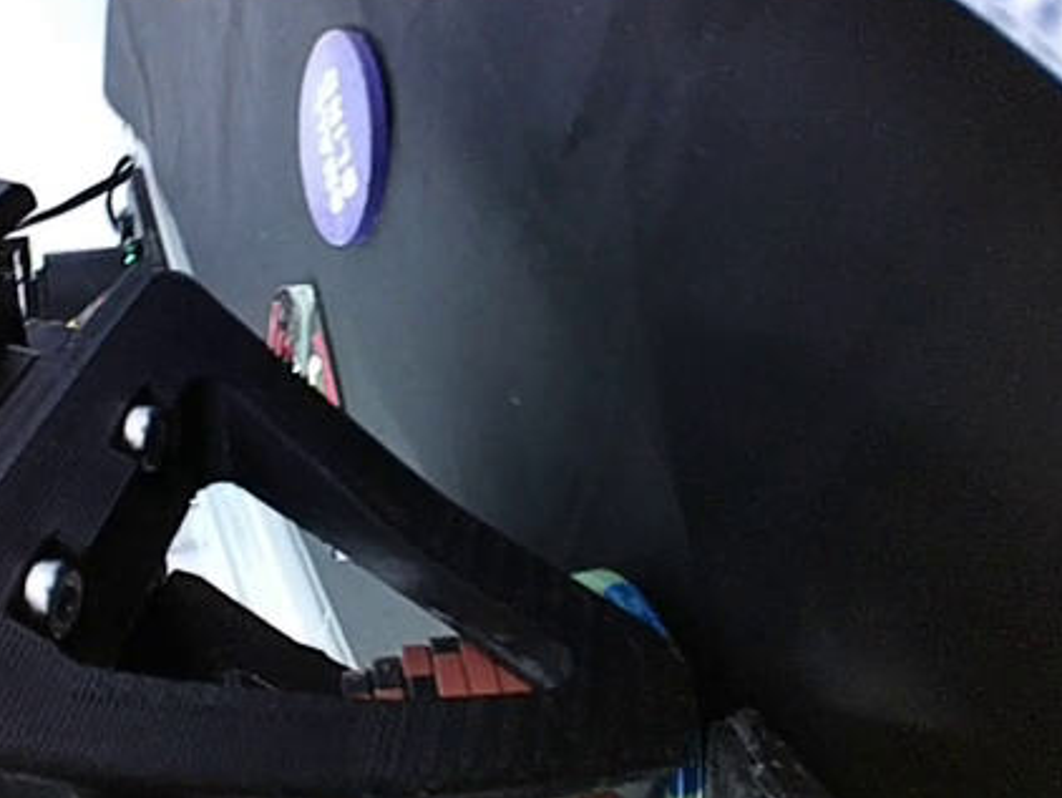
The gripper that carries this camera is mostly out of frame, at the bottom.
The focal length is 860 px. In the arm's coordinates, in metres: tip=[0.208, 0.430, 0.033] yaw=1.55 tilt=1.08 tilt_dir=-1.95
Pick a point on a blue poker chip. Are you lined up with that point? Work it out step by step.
Blue poker chip: at (340, 91)
Where the gripper would land if it went straight down: (499, 759)
Gap right in the picture ≈ -0.097 m
Gap up in the picture ≈ 0.090 m
Picture right, in the arm's axes = (cos(yaw), sin(yaw)) = (cos(1.55), sin(1.55)) = (0.021, 1.000)
Picture up, in the arm's axes = (-sin(yaw), cos(yaw)) = (-1.000, 0.021)
Move = gap right · picture right + gap up · picture up = -0.097 · (0.021, 1.000) + 0.090 · (-1.000, 0.021) = (-0.092, -0.095) m
Target = tip + move = (0.208, 0.430) + (-0.092, -0.095) = (0.116, 0.335) m
Distance to move = √((-0.092)² + (-0.095)²) = 0.132 m
Lined up (within 0.02 m)? 0.132 ≥ 0.02, so no
